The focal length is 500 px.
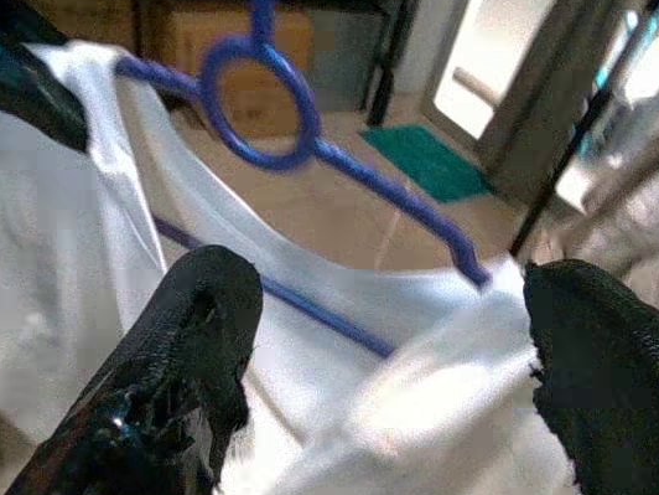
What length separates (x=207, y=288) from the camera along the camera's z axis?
0.080 meters

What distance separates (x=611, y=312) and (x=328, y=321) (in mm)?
203

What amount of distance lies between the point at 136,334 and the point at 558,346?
70 mm

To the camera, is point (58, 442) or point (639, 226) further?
point (639, 226)

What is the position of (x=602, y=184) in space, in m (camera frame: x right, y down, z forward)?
(0.412, -0.095, 0.724)

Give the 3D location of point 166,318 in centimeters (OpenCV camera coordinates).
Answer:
(-2.3, 1.0, 7.2)

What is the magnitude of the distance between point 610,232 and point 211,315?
685mm

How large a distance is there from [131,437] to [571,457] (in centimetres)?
7.0

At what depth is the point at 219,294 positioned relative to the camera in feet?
0.266

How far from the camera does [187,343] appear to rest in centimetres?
7.0

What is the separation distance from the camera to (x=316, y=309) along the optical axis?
27.0cm

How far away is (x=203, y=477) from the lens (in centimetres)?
7.1

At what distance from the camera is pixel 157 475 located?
6.2 cm

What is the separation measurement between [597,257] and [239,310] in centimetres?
70.4

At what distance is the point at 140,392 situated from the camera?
6.1 cm

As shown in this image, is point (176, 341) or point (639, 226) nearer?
point (176, 341)

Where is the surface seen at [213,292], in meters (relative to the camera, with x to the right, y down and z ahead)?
(-0.018, 0.007, 0.080)

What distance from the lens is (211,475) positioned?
7.5 centimetres

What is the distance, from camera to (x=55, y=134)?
0.243 metres
